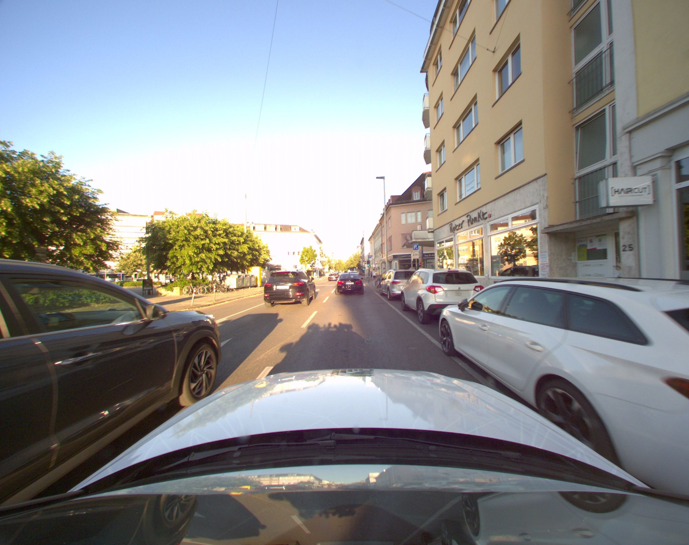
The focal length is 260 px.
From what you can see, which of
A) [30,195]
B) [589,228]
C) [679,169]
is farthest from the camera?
[30,195]

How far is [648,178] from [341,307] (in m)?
9.40

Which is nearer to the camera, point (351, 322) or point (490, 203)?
point (351, 322)

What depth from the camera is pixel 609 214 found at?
20.3 feet

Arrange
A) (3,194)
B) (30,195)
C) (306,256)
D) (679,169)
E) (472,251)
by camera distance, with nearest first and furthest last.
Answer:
1. (679,169)
2. (3,194)
3. (30,195)
4. (472,251)
5. (306,256)

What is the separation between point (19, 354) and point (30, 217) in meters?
16.4

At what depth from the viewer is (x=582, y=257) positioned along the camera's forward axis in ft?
26.7

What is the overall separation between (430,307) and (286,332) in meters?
3.85

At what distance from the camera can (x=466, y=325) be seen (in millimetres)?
3791

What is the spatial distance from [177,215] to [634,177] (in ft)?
84.2

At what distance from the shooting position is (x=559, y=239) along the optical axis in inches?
329

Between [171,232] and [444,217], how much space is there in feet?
64.7

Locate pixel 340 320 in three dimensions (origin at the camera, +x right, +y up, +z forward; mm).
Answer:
(-287, -1551, 8277)

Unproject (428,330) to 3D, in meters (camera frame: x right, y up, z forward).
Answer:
(2.05, -1.50, 6.65)

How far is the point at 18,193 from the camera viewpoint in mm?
11565

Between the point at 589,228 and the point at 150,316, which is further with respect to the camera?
the point at 589,228

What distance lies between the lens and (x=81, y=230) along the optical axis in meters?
13.6

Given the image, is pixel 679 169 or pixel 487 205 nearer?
pixel 679 169

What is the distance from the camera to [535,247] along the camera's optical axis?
939cm

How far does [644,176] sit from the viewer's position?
5.52m

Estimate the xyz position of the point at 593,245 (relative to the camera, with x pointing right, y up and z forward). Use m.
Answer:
(7.33, 0.76, 7.75)

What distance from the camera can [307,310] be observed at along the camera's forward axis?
33.9ft

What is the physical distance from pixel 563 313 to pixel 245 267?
102 ft
